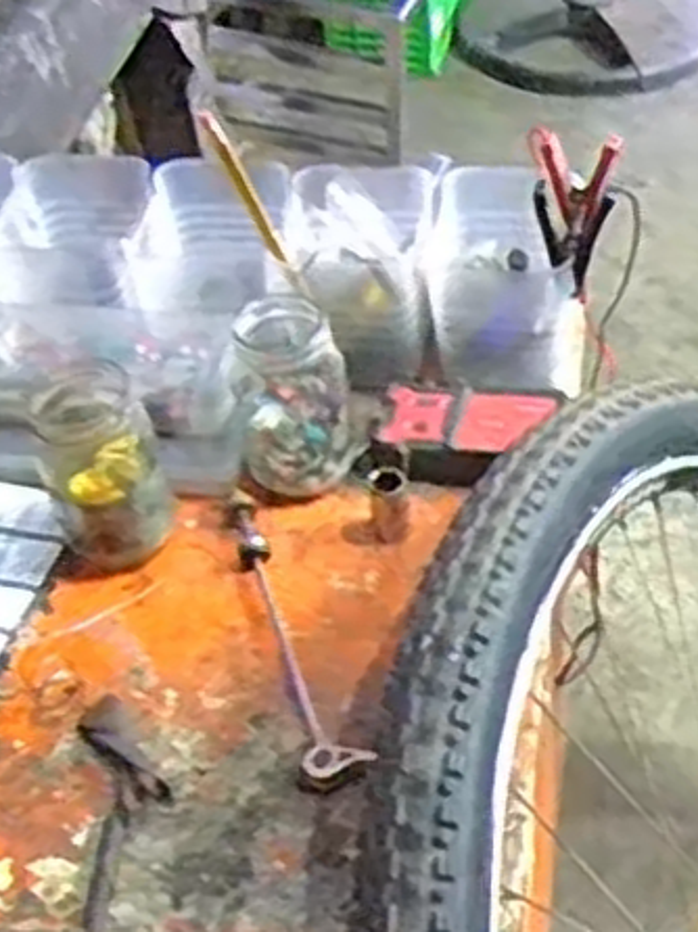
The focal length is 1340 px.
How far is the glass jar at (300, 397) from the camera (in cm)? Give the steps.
Endpoints: (278, 293), (305, 499)
Actual span ≈ 11.5 cm
Span in pixels = √((305 - 278)² + (499 - 293)²) = 208 px
Depth = focal length × actual span / span in pixels = 1340 × 11.5 / 208 = 74.1 cm
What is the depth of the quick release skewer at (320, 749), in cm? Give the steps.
Endpoints: (227, 502), (356, 773)
Actual span ≈ 15.3 cm
Span in pixels = √((356 - 227)² + (773 - 502)²) = 300 px
Depth = focal length × actual span / span in pixels = 1340 × 15.3 / 300 = 68.3 cm
